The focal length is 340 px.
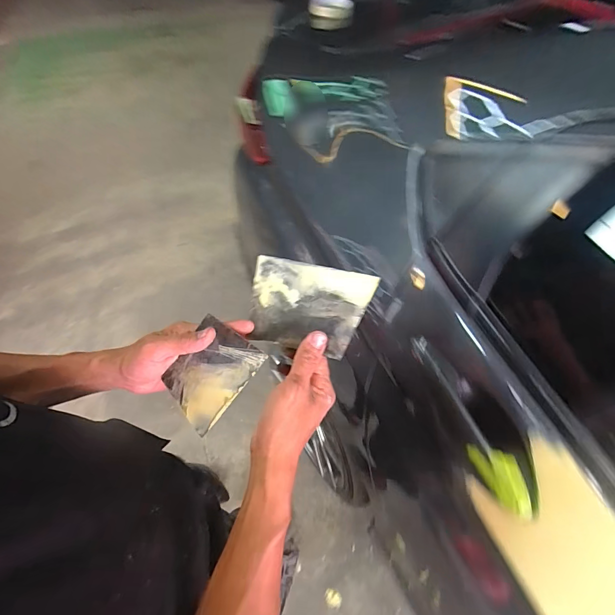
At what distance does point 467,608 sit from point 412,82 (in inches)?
52.23

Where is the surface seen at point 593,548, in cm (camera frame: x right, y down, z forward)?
(32.3, 27.3, 39.0)

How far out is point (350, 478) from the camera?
0.95 metres

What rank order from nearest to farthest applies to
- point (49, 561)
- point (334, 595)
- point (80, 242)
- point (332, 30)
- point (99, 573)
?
point (49, 561)
point (99, 573)
point (332, 30)
point (334, 595)
point (80, 242)

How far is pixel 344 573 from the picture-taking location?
1126 millimetres

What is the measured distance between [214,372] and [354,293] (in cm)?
17.8

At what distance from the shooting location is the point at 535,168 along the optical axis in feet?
1.28

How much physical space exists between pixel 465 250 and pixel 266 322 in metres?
0.31

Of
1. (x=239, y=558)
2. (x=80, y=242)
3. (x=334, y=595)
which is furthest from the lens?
(x=80, y=242)

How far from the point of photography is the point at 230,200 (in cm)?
172.1

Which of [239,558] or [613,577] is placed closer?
[239,558]

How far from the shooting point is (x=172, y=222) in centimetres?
185.7

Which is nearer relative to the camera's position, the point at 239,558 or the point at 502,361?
the point at 239,558

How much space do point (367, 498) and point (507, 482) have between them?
627 millimetres

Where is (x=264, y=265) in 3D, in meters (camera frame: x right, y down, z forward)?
(-0.052, -0.051, 0.418)

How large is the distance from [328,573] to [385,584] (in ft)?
0.60

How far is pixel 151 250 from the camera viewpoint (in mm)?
1789

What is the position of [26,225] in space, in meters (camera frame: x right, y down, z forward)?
(-1.545, -0.452, 1.894)

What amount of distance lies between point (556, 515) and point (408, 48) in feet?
2.35

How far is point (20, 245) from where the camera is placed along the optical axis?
181.6cm

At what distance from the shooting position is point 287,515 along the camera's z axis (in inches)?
12.54

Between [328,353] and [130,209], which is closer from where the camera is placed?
[328,353]

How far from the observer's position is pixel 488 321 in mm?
460
